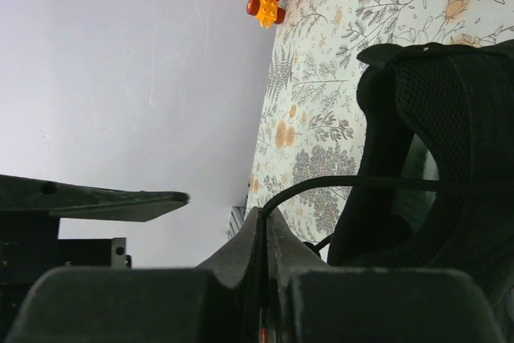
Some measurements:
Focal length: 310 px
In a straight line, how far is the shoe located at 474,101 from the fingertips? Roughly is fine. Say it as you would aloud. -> Ninety-four millimetres.
